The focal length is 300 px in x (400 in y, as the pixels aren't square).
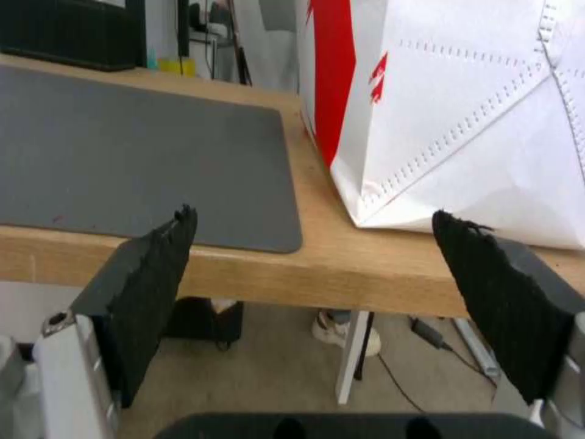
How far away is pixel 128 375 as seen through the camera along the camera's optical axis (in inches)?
3.10

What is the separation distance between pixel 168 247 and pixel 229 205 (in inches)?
4.08

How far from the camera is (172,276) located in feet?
0.344

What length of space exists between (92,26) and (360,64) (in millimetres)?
582

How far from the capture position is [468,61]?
0.174 m

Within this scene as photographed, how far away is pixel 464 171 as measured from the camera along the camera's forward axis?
0.620ft

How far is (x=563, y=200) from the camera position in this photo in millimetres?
200

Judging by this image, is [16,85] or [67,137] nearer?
[67,137]

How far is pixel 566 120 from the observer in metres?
0.184

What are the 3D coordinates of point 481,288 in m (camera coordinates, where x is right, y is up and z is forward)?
(0.063, -0.017, 0.100)

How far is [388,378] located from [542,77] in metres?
1.179

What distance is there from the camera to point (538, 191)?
195 mm

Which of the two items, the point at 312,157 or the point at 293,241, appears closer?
the point at 293,241

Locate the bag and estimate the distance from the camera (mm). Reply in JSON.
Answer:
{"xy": [464, 116], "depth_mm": 181}

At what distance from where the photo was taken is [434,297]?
17.4cm

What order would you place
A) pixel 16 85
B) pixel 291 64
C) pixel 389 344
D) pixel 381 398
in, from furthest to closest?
1. pixel 291 64
2. pixel 389 344
3. pixel 381 398
4. pixel 16 85

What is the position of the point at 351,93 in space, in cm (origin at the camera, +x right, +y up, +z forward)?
(3.9, 6.3, 19.9)

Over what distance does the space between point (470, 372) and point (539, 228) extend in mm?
1355
